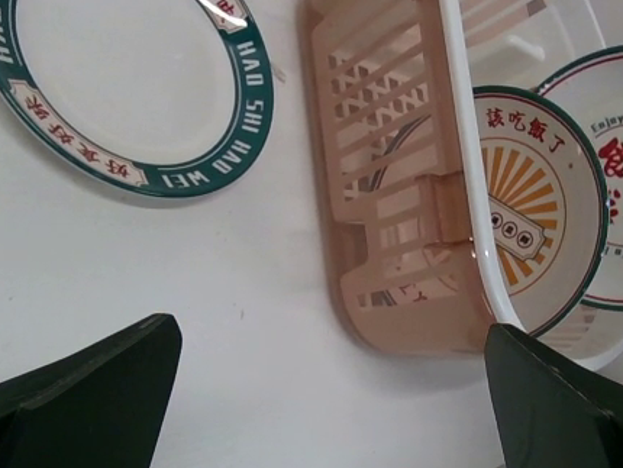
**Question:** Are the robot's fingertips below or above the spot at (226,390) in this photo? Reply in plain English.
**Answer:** The robot's fingertips appear above the spot at (226,390) in the photo.

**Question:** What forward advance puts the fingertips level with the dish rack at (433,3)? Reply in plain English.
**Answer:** The dish rack at (433,3) lies ahead of the gripper tips, along the gripper axis, by 280 mm.

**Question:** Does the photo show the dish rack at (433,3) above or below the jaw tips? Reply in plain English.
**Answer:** The dish rack at (433,3) appears above the jaw tips in the photo.

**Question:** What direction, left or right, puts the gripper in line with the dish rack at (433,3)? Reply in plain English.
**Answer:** Compared with the jaws, the dish rack at (433,3) is off to the right.

